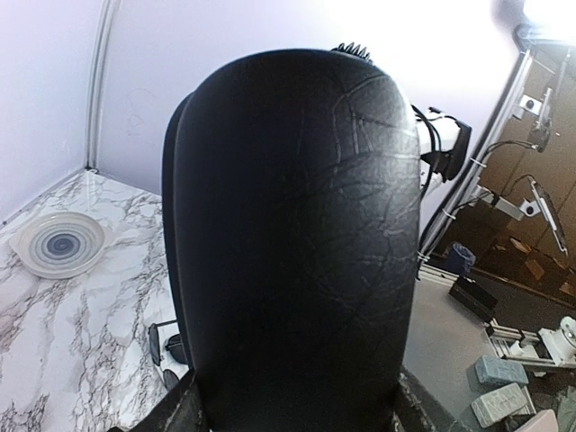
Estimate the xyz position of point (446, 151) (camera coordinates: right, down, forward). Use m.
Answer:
(0.277, -0.128, 0.494)

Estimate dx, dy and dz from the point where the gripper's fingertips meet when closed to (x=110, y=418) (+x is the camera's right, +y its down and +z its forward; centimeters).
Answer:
(-23.7, 20.0, 19.3)

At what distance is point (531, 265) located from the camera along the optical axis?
2.912 m

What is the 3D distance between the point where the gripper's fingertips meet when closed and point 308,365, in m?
0.030

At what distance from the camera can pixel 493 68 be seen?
1.886 feet

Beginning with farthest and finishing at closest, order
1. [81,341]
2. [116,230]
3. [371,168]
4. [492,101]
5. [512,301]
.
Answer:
1. [512,301]
2. [492,101]
3. [116,230]
4. [81,341]
5. [371,168]

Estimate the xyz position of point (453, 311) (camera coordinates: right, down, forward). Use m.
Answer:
(0.439, 0.247, 0.736)

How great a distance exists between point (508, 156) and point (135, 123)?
115.78 inches

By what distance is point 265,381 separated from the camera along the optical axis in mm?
71

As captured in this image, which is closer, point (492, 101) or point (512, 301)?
point (492, 101)

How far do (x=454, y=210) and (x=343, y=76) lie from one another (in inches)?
31.63

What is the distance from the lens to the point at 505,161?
2.351m

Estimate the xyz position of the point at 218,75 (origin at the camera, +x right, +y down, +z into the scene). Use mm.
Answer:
(-18, -35, 66)

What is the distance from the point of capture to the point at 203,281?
0.069 metres

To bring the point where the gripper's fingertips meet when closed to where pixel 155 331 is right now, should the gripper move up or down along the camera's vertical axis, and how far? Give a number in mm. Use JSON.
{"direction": "down", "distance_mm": 105}

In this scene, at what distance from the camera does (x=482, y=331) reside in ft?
2.283

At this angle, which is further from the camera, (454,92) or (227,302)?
(454,92)

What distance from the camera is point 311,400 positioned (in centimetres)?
7.1

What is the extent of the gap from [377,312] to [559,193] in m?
3.662

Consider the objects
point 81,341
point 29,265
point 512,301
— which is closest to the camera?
point 81,341

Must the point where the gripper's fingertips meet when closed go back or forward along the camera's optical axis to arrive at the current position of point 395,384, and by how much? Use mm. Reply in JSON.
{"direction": "back", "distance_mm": 18}

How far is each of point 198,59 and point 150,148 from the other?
276mm

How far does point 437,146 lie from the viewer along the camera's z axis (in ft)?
1.527

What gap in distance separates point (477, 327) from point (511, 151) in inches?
94.29

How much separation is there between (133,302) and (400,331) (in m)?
0.497

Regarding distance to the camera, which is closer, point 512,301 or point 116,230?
point 116,230

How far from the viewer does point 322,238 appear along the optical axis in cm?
6.5
